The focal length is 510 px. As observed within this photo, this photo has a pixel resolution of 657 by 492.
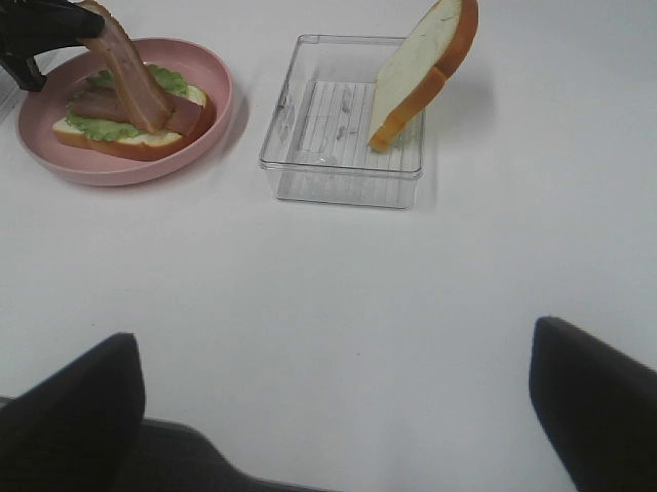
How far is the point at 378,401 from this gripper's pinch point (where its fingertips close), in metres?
0.233

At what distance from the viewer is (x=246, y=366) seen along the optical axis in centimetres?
35.6

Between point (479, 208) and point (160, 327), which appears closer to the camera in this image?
point (160, 327)

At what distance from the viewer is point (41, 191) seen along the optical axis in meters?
0.471

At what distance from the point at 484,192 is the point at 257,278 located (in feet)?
0.677

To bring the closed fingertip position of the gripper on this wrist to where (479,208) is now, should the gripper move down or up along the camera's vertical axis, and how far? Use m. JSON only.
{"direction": "up", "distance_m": 0.047}

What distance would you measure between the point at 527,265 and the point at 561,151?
136 mm

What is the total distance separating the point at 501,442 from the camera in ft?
1.039

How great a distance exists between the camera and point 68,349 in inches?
14.67

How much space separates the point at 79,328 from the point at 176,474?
0.444 ft

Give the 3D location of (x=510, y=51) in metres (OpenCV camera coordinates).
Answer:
(0.199, -0.192, 0.567)

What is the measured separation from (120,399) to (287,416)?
24.2cm

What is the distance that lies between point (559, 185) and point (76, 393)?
17.00 inches

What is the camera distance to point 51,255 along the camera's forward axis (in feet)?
1.396

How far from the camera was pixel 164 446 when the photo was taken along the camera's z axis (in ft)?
1.071

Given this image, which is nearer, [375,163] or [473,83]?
[375,163]

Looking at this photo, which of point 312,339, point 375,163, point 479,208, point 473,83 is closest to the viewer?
point 312,339

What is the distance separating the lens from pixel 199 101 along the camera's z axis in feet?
1.641

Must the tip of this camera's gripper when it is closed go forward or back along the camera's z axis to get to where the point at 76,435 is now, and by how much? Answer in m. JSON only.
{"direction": "back", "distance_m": 0.029}

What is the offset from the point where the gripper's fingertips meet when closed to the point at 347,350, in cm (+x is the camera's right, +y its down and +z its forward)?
(1.3, 5.5, 23.9)

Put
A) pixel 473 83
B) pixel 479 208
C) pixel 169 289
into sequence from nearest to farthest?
1. pixel 169 289
2. pixel 479 208
3. pixel 473 83

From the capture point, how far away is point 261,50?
59.3 cm

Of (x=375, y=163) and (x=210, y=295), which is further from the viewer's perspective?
(x=375, y=163)

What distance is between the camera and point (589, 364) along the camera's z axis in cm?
9.6

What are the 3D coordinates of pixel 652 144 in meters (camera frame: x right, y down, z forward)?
(0.292, -0.075, 0.467)

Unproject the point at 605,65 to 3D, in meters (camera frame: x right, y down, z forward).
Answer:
(0.289, -0.170, 0.543)

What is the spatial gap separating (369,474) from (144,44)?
0.483 meters
